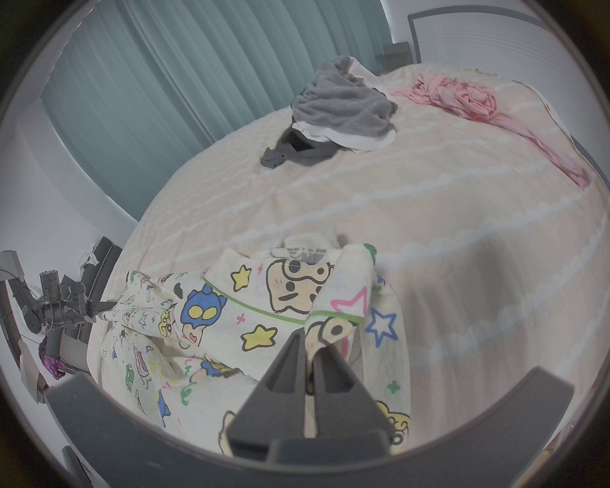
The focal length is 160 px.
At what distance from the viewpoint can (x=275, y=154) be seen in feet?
1.019

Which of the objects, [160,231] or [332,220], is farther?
[160,231]

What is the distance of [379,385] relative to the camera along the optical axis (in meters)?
0.082

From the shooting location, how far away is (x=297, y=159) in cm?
28.8

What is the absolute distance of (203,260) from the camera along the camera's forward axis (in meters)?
0.218

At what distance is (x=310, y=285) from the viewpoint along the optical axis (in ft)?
0.377

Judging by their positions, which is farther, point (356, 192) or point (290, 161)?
point (290, 161)

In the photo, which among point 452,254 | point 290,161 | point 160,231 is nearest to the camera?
point 452,254

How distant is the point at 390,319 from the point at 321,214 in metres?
0.126

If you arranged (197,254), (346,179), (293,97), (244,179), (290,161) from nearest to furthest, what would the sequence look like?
1. (346,179)
2. (197,254)
3. (290,161)
4. (244,179)
5. (293,97)

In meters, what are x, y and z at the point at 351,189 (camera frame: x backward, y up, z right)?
(-0.191, 0.067, 0.056)

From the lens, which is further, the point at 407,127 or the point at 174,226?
the point at 174,226

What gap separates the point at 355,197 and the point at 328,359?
165 millimetres

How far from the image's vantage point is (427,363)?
7.8 centimetres

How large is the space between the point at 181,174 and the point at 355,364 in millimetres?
1193

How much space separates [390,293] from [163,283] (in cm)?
27.6

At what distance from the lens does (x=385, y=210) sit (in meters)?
0.156

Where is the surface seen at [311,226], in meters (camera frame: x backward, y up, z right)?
(-0.180, 0.020, 0.006)

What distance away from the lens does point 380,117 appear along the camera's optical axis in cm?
21.4

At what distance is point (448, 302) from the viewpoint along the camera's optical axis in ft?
0.303

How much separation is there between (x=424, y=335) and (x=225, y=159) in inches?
26.98

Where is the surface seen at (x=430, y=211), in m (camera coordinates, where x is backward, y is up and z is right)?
(-0.136, 0.032, 0.123)

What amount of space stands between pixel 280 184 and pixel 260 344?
0.747 feet
